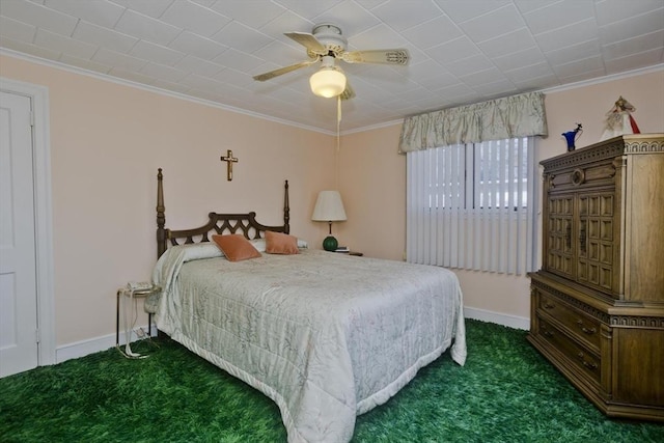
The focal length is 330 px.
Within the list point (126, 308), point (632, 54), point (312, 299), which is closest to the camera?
point (312, 299)

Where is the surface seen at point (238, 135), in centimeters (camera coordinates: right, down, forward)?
(-115, -106, 406)

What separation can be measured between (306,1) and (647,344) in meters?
2.89

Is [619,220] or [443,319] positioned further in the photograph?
[443,319]

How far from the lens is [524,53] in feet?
8.49

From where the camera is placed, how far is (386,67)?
2814 mm

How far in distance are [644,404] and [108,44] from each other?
432 cm

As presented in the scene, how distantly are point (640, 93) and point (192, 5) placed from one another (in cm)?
367

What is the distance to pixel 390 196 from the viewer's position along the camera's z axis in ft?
15.4

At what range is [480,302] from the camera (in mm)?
3904

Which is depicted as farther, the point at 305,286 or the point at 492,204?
the point at 492,204

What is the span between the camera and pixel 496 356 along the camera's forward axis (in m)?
2.88

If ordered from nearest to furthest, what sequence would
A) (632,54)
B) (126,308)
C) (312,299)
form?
(312,299), (632,54), (126,308)

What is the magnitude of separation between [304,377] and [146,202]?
8.27 ft

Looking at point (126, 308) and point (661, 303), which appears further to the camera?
point (126, 308)

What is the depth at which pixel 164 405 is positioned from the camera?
216cm

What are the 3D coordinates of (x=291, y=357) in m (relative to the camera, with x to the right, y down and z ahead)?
(-0.24, 0.78, 1.91)

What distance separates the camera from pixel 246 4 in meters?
1.96

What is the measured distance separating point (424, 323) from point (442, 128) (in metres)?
2.53

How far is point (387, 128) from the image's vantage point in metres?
4.65

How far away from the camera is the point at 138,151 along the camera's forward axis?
10.7 feet

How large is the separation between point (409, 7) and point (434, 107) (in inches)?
81.3

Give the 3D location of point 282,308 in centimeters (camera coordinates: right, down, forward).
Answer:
(-30, 53, 202)
